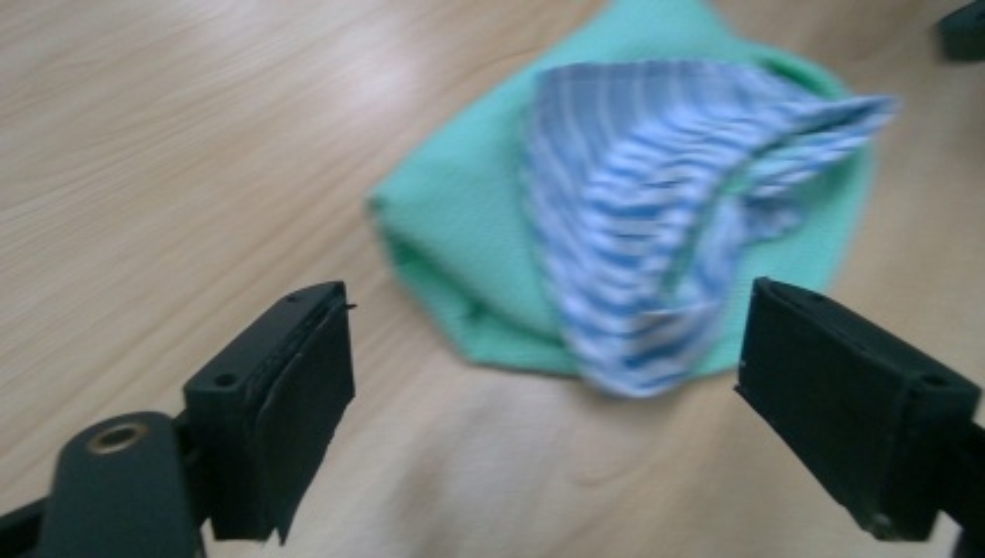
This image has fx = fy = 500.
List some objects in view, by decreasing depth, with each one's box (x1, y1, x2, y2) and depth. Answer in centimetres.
blue striped cloth: [527, 60, 897, 398]; 16.4 cm
green cloth: [369, 0, 871, 374]; 14.4 cm

